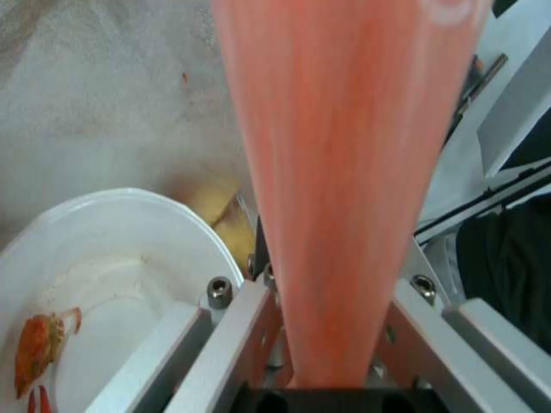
Point [508, 342] is it farther from camera than the white bowl located at [109, 275]?
No.

In the actual world, point [490, 282] is how far from the white bowl located at [109, 275]? Round it.
~73 cm.

What is the depth value of point [522, 186]? Round it.
~152 cm.

What's the length of the vector from point [124, 335] to point [522, 186]? Round it.
~198 cm.

